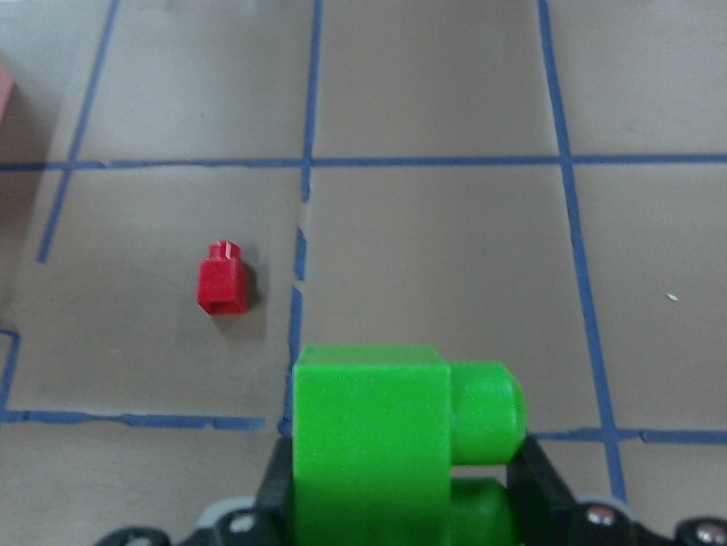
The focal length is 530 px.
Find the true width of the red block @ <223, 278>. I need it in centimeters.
approx. 3.8 cm

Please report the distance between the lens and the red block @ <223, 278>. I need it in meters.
approx. 0.423 m

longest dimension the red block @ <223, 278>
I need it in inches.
approx. 2.4 in

